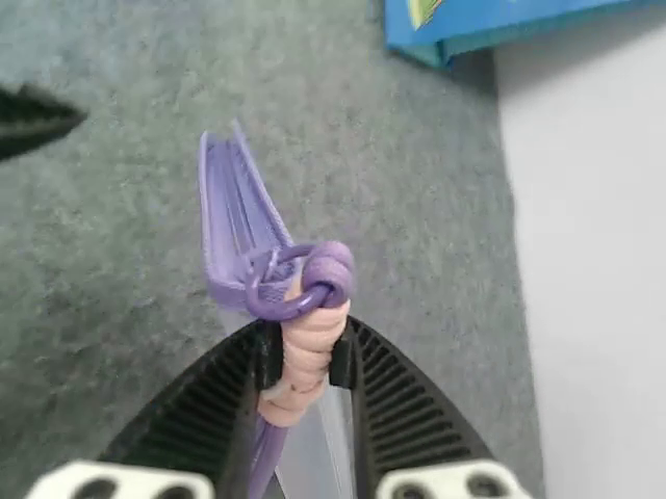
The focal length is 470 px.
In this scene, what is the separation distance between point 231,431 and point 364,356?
0.039 m

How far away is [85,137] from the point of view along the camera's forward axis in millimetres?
282

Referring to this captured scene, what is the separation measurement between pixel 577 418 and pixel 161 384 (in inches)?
14.36

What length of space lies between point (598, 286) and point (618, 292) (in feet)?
0.057

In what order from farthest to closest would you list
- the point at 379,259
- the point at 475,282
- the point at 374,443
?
the point at 475,282 > the point at 379,259 > the point at 374,443

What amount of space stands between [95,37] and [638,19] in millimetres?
415

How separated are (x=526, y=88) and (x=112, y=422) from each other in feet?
1.515

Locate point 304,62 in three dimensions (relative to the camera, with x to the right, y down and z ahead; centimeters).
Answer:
(-3.1, -15.0, 37.6)

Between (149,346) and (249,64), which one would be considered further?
(249,64)

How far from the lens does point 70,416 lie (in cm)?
25.8

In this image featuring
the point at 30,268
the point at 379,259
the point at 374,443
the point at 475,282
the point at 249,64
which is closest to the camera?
the point at 374,443

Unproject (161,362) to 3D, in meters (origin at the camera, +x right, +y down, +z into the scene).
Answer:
(-0.110, 0.068, 0.286)

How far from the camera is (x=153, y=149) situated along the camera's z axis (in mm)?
302

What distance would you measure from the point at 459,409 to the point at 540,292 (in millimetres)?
145

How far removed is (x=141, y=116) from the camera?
0.988ft

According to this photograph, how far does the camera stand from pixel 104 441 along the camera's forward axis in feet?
0.869

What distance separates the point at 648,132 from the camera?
15.09 inches

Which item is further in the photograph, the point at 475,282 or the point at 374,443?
the point at 475,282

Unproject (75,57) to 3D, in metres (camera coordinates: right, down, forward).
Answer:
(-0.163, -0.117, 0.286)

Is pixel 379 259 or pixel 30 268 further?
pixel 379 259

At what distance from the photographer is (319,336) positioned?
117 mm

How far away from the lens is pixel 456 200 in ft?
1.458

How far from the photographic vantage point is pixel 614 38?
0.405 metres
